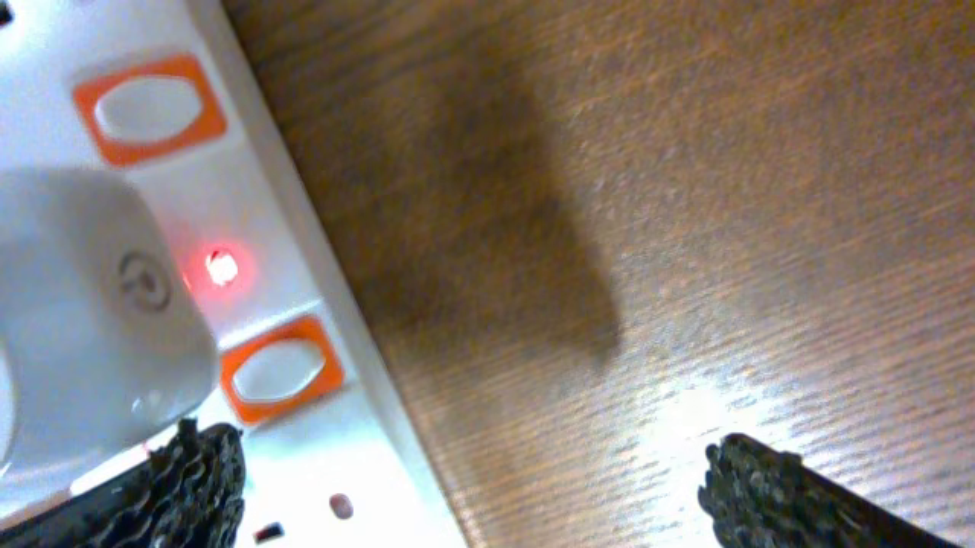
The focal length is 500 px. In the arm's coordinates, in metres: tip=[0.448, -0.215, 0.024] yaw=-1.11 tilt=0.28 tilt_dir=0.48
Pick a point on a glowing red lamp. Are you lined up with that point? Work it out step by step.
Glowing red lamp: pixel (224, 267)
Going straight down, the gripper lands at: (483, 392)
Offset right in the image ≈ -0.049 m
Offset up in the image ≈ 0.036 m
Image right, in the arm's axes = (cos(yaw), sin(yaw)) = (cos(-1.11), sin(-1.11)) = (0.445, -0.896)
Image up, in the arm's axes = (-sin(yaw), cos(yaw)) = (0.896, 0.445)
Move = offset right × image right + offset up × image up = -0.049 × (0.445, -0.896) + 0.036 × (0.896, 0.445) = (0.010, 0.060) m
Target = tip + move = (0.448, -0.215) + (0.010, 0.060) = (0.458, -0.155) m
Length of the move = √(0.010² + 0.060²) = 0.061 m
Lined up (within 0.02 m)? 0.061 ≥ 0.02, so no
